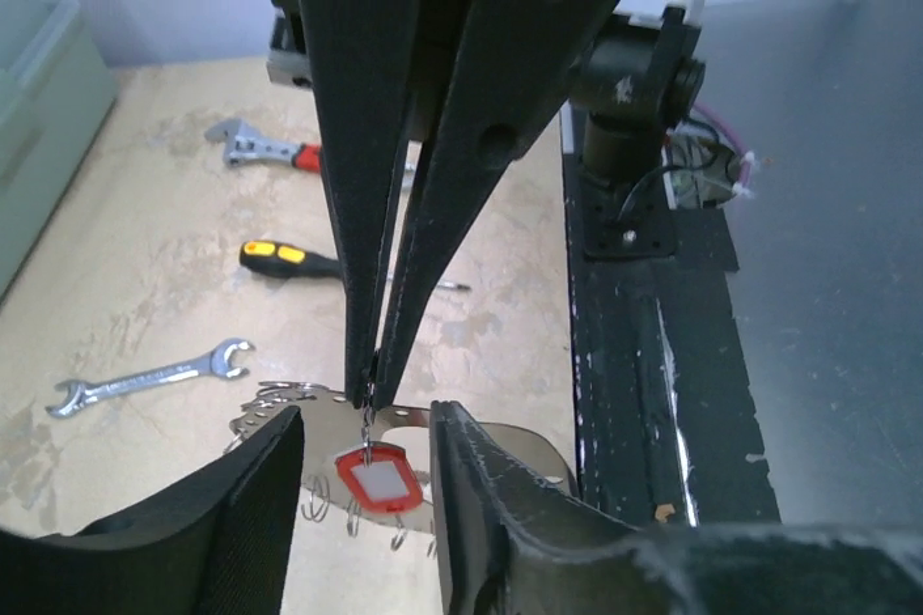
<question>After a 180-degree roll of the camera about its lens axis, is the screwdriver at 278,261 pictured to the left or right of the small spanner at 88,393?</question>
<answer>left</answer>
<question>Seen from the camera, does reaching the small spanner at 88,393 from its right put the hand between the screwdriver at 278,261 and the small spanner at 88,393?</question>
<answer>yes</answer>
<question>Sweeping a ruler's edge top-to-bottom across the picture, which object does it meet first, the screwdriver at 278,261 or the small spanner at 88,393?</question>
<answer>the screwdriver</answer>
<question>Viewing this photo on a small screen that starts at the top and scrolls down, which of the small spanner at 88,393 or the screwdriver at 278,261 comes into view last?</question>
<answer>the small spanner</answer>
